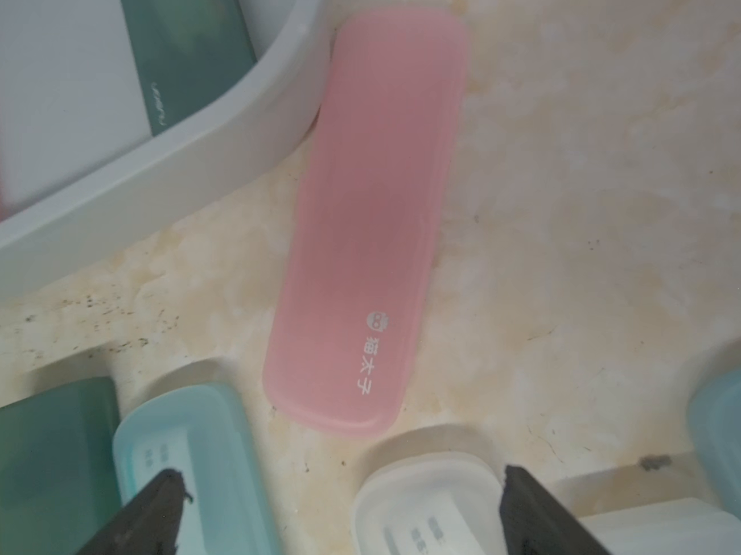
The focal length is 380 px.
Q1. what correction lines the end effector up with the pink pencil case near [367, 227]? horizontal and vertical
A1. 1.1 cm to the right and 0.5 cm up in the end effector's frame.

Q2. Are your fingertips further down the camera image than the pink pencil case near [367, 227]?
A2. Yes.

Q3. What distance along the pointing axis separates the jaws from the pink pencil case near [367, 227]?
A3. The pink pencil case near [367, 227] is 13.3 cm ahead.

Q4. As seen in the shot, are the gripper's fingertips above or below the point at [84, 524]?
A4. In the shot, the gripper's fingertips are above the point at [84, 524].

